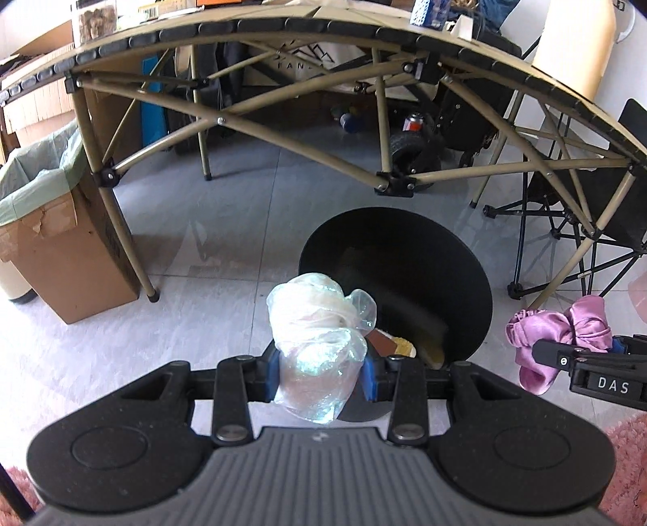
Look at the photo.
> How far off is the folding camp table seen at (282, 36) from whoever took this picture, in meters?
Roughly 0.158 meters.
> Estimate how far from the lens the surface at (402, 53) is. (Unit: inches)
Roughly 8.5 inches.
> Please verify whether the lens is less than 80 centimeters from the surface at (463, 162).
Nope.
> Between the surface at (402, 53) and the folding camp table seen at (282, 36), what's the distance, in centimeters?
Roughly 12.1 centimeters.
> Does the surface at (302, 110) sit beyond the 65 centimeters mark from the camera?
Yep.
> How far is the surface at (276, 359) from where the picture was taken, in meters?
Roughly 0.116 meters.
